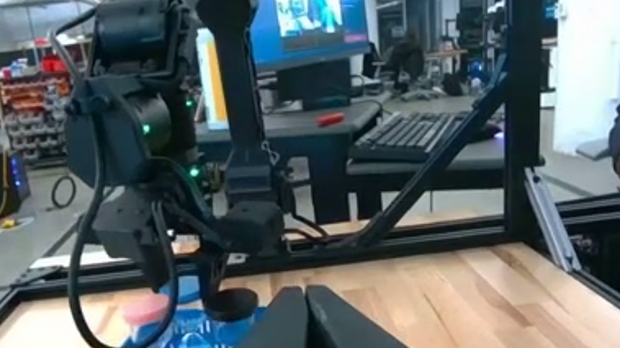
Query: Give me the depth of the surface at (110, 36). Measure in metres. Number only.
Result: 0.41
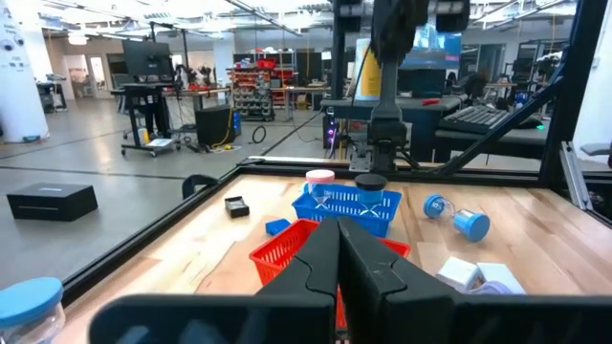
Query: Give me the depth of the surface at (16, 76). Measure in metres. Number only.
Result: 4.49
